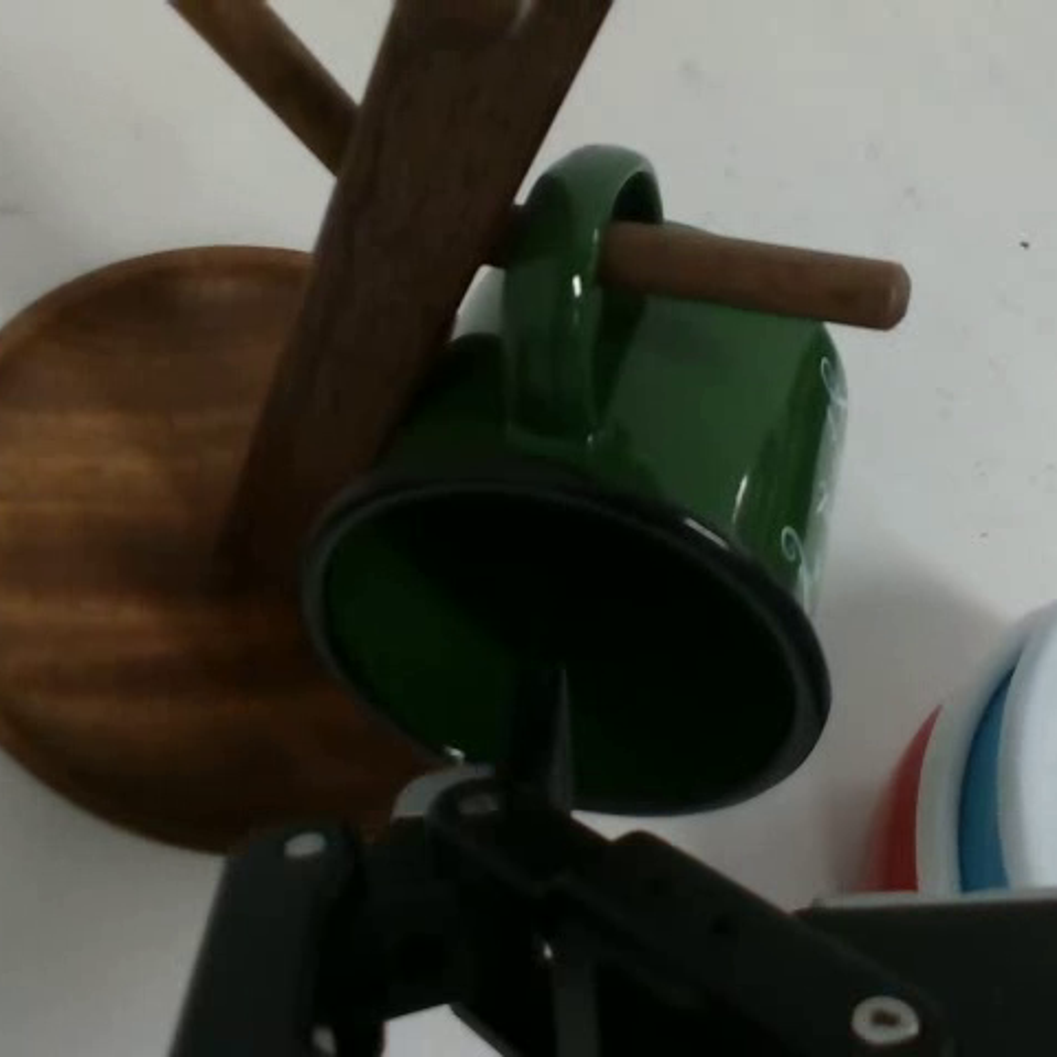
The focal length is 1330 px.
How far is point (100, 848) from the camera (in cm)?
26.5
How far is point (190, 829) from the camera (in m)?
0.271
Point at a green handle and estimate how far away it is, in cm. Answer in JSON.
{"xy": [560, 313], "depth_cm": 18.8}
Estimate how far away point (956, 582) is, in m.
0.394
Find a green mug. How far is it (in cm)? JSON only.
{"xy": [595, 500], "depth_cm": 19.3}
